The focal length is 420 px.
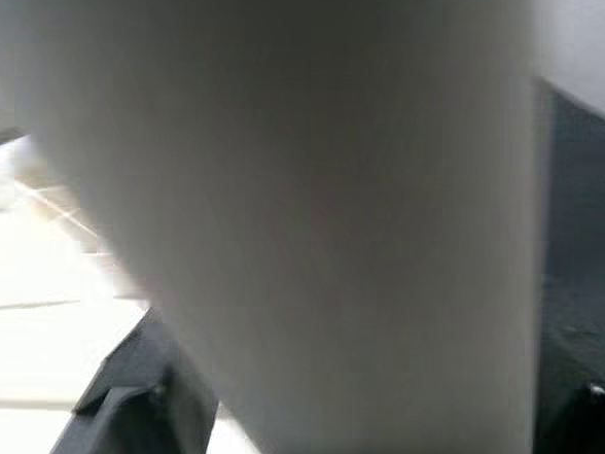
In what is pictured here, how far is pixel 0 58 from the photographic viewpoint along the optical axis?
0.153ft

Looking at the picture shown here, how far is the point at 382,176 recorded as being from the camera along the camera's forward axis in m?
0.04

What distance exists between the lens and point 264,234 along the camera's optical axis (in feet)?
0.16

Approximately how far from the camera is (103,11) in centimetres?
4.1

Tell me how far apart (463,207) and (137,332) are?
0.179ft

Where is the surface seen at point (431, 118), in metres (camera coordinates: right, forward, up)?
(0.013, 0.042, 0.011)

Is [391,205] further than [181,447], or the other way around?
[181,447]

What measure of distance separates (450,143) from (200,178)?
28mm

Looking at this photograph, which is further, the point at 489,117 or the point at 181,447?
the point at 181,447

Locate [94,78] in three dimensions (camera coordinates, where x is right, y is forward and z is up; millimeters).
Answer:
(-23, 45, 16)

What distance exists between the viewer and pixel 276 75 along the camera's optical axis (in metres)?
0.04

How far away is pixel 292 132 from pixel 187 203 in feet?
0.05

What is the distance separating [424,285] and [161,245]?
0.110 ft

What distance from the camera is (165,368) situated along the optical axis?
0.06 m

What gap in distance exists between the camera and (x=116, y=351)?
68 mm

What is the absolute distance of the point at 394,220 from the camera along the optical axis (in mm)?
46

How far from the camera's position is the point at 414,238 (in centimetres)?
4.7

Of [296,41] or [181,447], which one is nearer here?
[296,41]

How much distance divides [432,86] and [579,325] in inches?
1.85

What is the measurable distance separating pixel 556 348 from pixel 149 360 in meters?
0.06

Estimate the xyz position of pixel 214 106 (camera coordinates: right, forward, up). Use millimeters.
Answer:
(-9, 43, 12)
